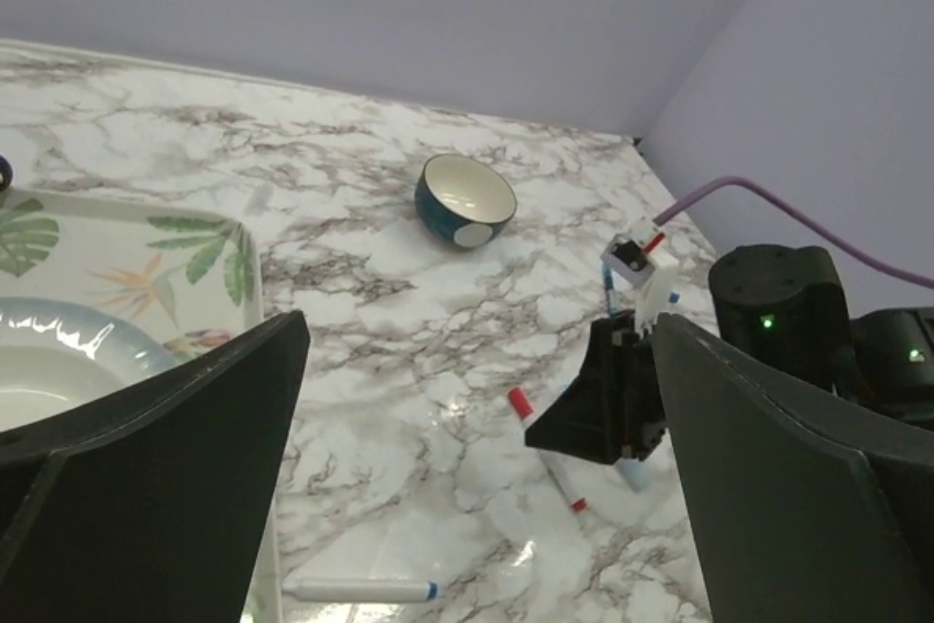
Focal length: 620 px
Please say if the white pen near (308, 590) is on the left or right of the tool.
It's left for the white pen near (308, 590).

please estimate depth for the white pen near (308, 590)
That's 395 millimeters.

